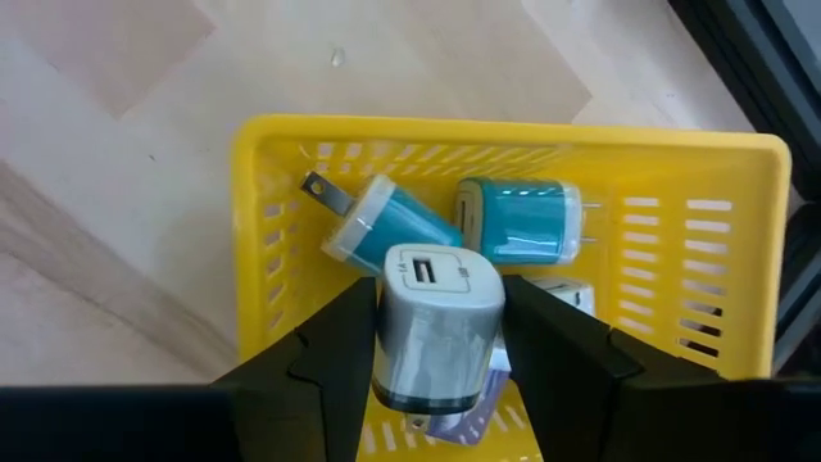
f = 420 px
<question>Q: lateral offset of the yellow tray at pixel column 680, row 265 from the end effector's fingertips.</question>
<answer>Right by 3.5 inches</answer>
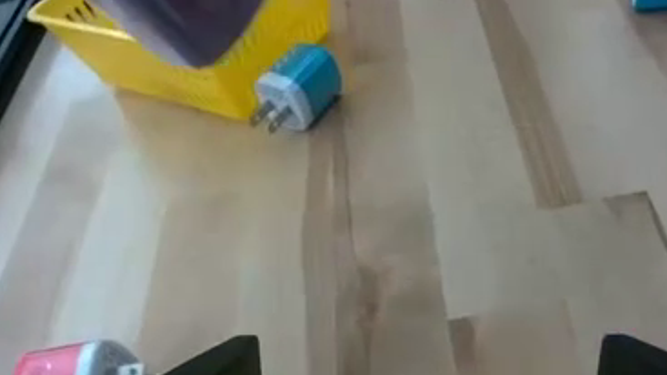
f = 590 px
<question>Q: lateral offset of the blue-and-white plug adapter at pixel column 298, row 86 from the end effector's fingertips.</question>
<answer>Left by 2.0 inches</answer>
